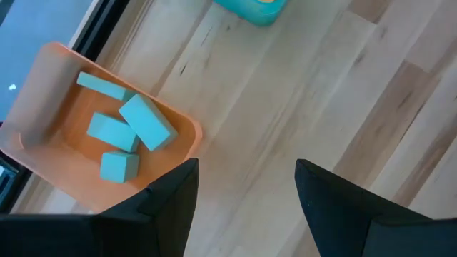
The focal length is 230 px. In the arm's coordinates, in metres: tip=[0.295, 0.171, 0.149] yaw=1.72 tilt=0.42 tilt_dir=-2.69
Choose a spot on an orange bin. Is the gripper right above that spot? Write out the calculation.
Orange bin: at (43, 86)
Where the gripper would land: (257, 153)
Offset right in the picture ≈ -0.229 m
Offset up in the picture ≈ 0.076 m
Picture right, in the arm's axes = (cos(yaw), sin(yaw)) = (cos(1.72), sin(1.72)) = (-0.149, 0.989)
Picture up, in the arm's axes = (-sin(yaw), cos(yaw)) = (-0.989, -0.149)
Move = offset right · picture right + offset up · picture up = -0.229 · (-0.149, 0.989) + 0.076 · (-0.989, -0.149) = (-0.041, -0.238) m
New position = tip + move = (0.295, 0.171) + (-0.041, -0.238) = (0.254, -0.067) m
Distance to move = √((-0.041)² + (-0.238)²) = 0.242 m
Lined up (within 0.02 m)? 0.242 ≥ 0.02, so no
